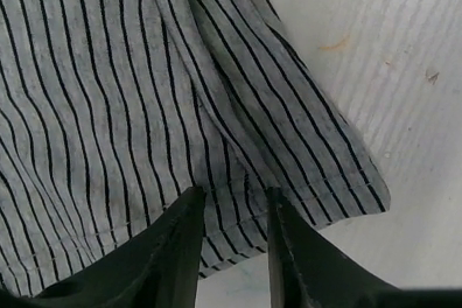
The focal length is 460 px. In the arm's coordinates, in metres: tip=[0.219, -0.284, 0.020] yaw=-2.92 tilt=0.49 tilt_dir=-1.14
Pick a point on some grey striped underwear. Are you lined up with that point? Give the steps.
Grey striped underwear: at (56, 43)
Where the gripper would land: (241, 175)
Gap right in the image ≈ -0.058 m
Gap up in the image ≈ 0.046 m
Image right, in the arm's axes = (cos(yaw), sin(yaw)) = (cos(-2.92), sin(-2.92)) = (-0.976, -0.220)
Image up, in the arm's axes = (-sin(yaw), cos(yaw)) = (0.220, -0.976)
Move = gap right × image right + gap up × image up = -0.058 × (-0.976, -0.220) + 0.046 × (0.220, -0.976) = (0.067, -0.032) m
Target = tip + move = (0.219, -0.284) + (0.067, -0.032) = (0.286, -0.316) m
Length of the move = √(0.067² + (-0.032)²) = 0.074 m
Lined up (within 0.02 m)? 0.074 ≥ 0.02, so no
